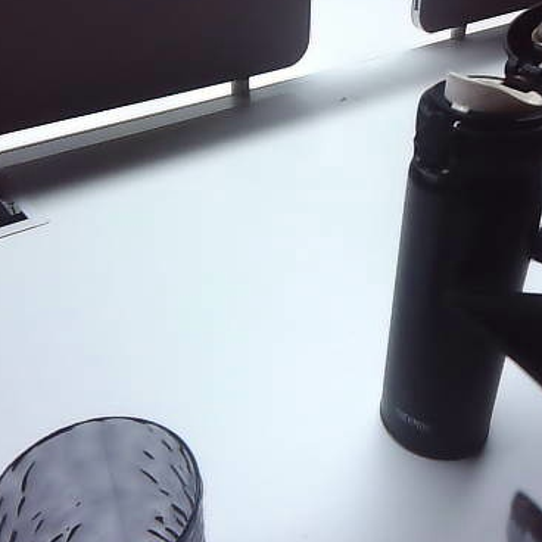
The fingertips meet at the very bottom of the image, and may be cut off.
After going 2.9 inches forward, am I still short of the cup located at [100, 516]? Yep.
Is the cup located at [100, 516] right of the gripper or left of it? left
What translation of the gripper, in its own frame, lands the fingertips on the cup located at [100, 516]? Left by 3.4 inches; down by 6.8 inches; forward by 5.6 inches.
